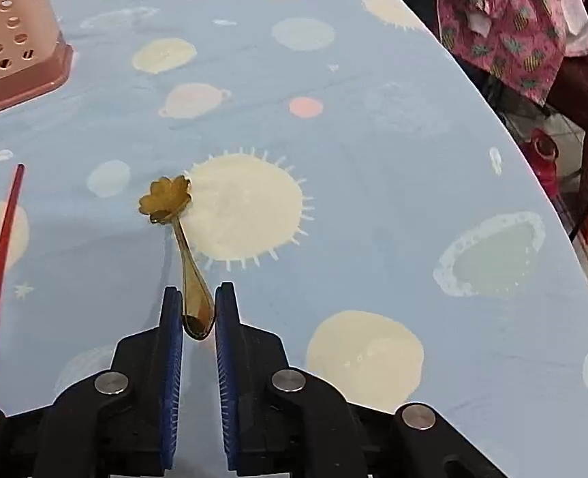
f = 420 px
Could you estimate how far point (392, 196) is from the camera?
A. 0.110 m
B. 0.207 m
B. 0.207 m
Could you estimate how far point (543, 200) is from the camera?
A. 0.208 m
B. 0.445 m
A. 0.208 m
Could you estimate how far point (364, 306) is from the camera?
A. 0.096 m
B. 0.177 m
B. 0.177 m
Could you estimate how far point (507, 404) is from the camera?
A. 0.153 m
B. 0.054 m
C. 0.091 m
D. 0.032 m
A. 0.153 m
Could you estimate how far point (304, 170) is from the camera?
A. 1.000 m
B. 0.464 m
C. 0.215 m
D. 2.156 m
C. 0.215 m
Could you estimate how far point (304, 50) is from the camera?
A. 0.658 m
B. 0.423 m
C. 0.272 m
C. 0.272 m
